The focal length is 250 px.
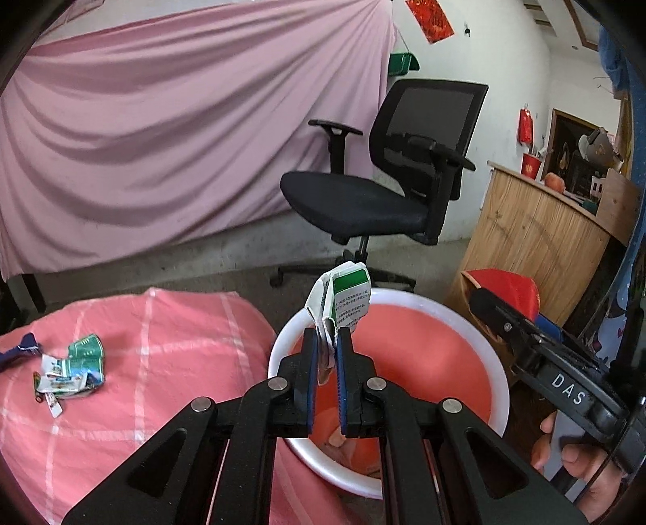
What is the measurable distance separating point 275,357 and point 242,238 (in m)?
0.93

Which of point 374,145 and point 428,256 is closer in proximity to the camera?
point 374,145

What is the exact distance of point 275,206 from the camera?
3.246 feet

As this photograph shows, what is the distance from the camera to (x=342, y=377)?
0.280ft

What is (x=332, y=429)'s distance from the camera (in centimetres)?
41.3

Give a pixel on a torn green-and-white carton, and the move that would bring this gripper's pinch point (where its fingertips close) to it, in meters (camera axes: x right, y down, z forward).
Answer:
(343,301), offset (0.012, -0.018, 0.014)

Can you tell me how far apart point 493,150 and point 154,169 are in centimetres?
231.9

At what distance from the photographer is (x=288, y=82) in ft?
2.43

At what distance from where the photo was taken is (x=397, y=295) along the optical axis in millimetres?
348

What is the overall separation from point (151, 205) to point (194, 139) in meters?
0.29

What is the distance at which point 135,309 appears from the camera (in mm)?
235

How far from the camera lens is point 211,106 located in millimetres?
656

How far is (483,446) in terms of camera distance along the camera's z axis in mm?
46

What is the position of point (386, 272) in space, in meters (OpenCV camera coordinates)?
(0.257, 0.000, 1.006)

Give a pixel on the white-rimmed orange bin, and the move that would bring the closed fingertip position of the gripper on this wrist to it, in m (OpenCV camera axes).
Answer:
(494, 364), offset (0.212, 0.079, 0.109)

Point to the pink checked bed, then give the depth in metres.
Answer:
(173, 364), 0.190 metres

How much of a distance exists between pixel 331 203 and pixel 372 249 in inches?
36.85

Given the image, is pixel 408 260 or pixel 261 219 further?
pixel 408 260

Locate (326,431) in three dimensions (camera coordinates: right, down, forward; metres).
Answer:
(0.004, 0.304, 0.407)

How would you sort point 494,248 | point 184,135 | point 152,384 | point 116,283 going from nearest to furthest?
point 152,384 < point 494,248 < point 184,135 < point 116,283
